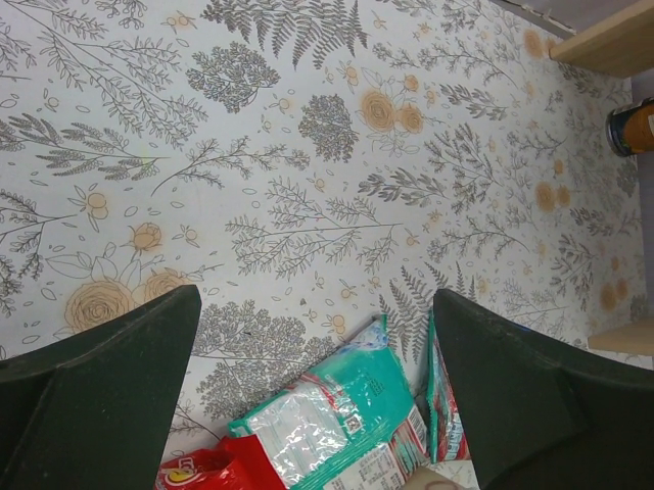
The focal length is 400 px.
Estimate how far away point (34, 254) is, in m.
0.24
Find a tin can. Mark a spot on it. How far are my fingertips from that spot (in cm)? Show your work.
Where the fingertips would meet: pixel (315, 297), depth ≈ 14.9 cm
Tin can: pixel (629, 123), depth ≈ 55.4 cm
Ahead = object depth - fingertip depth = 55.4 - 14.9 = 40.5 cm
Right of the fingertips ≈ 43.7 cm
Down from the fingertips ≈ -19.4 cm
Total distance = √(ahead² + right² + down²) = √(40.5² + 43.7² + (-19.4)²) = 62.7 cm
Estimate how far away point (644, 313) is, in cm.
59.0
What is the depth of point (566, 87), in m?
0.54
